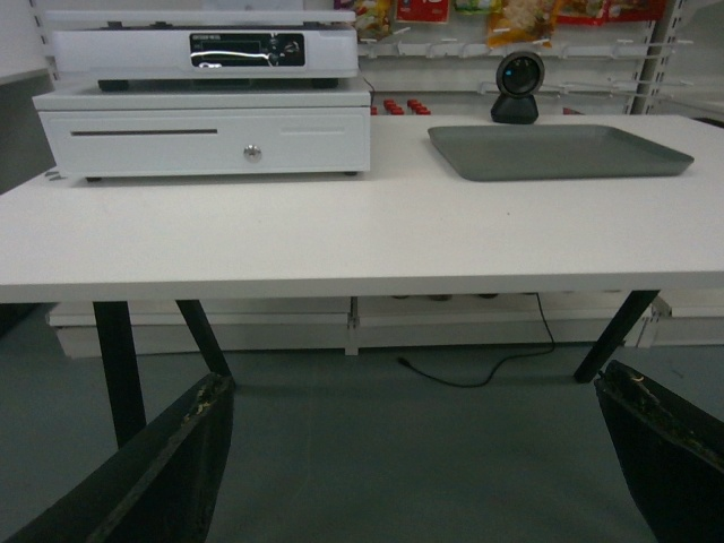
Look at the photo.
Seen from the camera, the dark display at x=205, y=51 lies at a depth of 523 mm.
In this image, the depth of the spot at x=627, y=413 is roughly 90 mm.
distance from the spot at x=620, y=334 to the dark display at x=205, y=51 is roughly 1099 mm
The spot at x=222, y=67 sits 530 mm from the camera.
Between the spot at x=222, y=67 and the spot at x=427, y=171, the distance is 295 mm.
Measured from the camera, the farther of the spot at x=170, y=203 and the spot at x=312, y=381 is the spot at x=312, y=381.
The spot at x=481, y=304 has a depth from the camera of 1368 mm.
